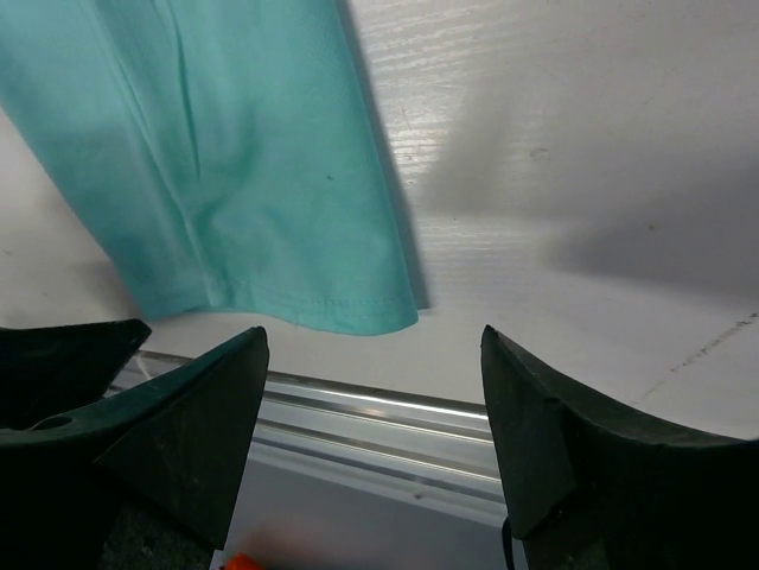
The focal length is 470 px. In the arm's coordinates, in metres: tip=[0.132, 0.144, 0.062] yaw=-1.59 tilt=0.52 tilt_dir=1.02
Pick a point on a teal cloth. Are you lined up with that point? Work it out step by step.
Teal cloth: pixel (202, 131)
Where the gripper would land: (437, 257)
Offset right in the image ≈ -0.111 m
Offset up in the image ≈ 0.038 m
Image right, in the arm's axes = (cos(yaw), sin(yaw)) = (cos(-1.59), sin(-1.59)) = (-0.019, -1.000)
Image up, in the arm's axes = (-sin(yaw), cos(yaw)) = (1.000, -0.019)
Move = offset right × image right + offset up × image up = -0.111 × (-0.019, -1.000) + 0.038 × (1.000, -0.019) = (0.040, 0.110) m
New position = tip + move = (0.132, 0.144) + (0.040, 0.110) = (0.172, 0.254) m
Distance to move = √(0.040² + 0.110²) = 0.117 m
Lined up (within 0.02 m)? 0.117 ≥ 0.02, so no
